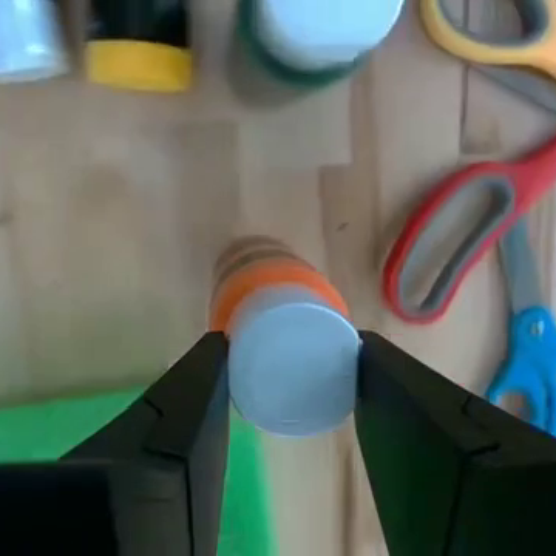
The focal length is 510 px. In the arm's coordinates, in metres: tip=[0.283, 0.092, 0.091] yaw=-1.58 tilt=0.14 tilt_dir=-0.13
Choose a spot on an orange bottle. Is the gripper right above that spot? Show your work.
Orange bottle: at (283, 346)
Going straight down, the gripper lands at: (298, 362)
Offset right in the picture ≈ -0.004 m
Offset up in the picture ≈ 0.008 m
Picture right, in the arm's axes = (cos(yaw), sin(yaw)) = (cos(-1.58), sin(-1.58)) = (-0.009, -1.000)
Picture up, in the arm's axes = (-sin(yaw), cos(yaw)) = (1.000, -0.009)
Move = offset right · picture right + offset up · picture up = -0.004 · (-0.009, -1.000) + 0.008 · (1.000, -0.009) = (0.008, 0.004) m
Target = tip + move = (0.283, 0.092) + (0.008, 0.004) = (0.291, 0.096) m
Distance to move = √(0.008² + 0.004²) = 0.009 m
Lined up (within 0.02 m)? 0.009 < 0.02, so yes
